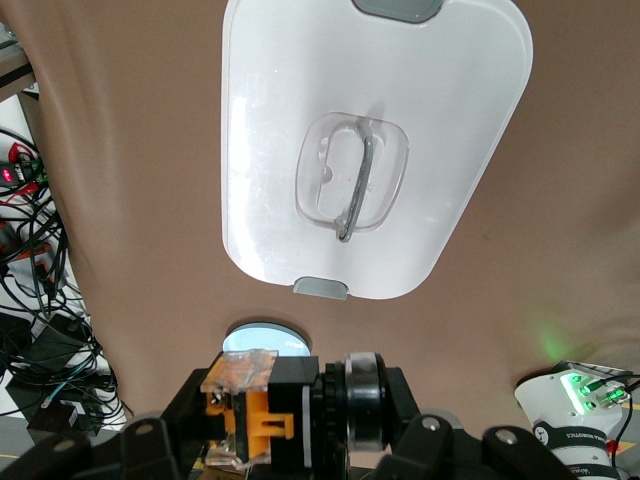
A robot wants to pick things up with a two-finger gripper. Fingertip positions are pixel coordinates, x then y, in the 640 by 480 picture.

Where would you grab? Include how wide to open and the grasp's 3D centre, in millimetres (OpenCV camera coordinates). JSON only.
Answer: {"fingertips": [[341, 186], [371, 192]], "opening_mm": 28, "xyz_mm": [31, -48, 356]}

